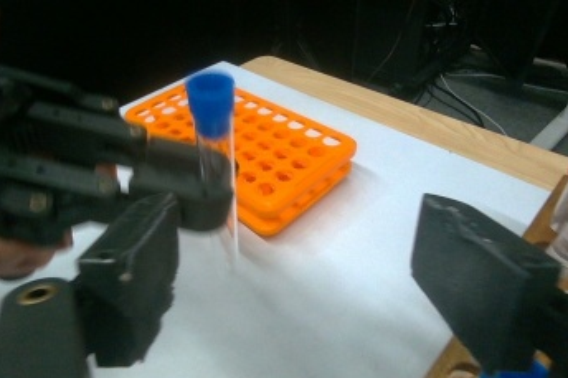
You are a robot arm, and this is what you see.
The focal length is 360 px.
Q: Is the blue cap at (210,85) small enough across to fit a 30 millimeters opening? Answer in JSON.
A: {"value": true}
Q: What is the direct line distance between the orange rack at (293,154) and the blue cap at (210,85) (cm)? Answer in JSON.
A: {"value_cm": 21.7}
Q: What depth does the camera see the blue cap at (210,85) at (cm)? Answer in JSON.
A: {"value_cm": 11.7}
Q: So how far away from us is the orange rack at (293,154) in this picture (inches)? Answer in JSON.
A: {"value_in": 12.9}
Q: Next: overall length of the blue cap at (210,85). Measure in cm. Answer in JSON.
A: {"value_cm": 2.2}
